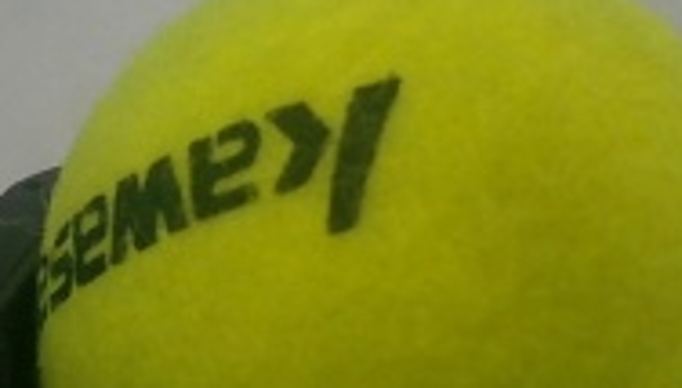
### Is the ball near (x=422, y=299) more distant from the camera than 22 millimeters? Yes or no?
Yes.

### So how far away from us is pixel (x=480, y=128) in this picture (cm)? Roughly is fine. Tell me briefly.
Looking through the camera, pixel (x=480, y=128) is about 5 centimeters away.

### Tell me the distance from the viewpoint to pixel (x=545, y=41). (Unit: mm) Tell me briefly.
Measured from the camera, pixel (x=545, y=41) is 56 millimeters away.

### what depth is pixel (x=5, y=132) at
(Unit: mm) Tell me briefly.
The camera is separated from pixel (x=5, y=132) by 190 millimeters.

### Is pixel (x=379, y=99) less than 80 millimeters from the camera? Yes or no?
Yes.

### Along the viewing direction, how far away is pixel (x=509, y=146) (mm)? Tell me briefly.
Pixel (x=509, y=146) appears at a camera distance of 52 millimeters.

